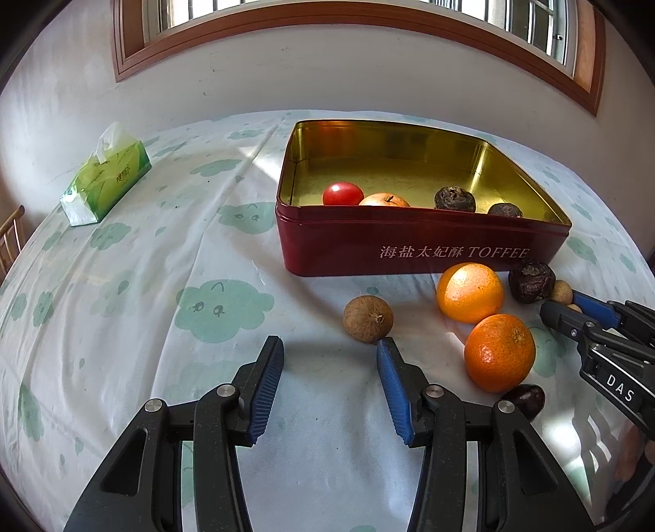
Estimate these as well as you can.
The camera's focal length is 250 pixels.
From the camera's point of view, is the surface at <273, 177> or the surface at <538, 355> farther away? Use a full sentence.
When the surface at <538, 355> and the surface at <273, 177> are compared by camera distance, the farther is the surface at <273, 177>.
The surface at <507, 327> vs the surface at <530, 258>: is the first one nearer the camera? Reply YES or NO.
YES
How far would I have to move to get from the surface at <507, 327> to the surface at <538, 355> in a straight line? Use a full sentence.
Between the surface at <507, 327> and the surface at <538, 355>, the distance is 0.061 m.
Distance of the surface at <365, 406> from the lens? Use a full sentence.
The distance between the lens and the surface at <365, 406> is 0.109 m.
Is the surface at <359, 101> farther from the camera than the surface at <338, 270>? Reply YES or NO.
YES
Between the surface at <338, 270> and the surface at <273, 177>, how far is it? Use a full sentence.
The 3D distance between the surface at <273, 177> and the surface at <338, 270> comes to 0.150 m.
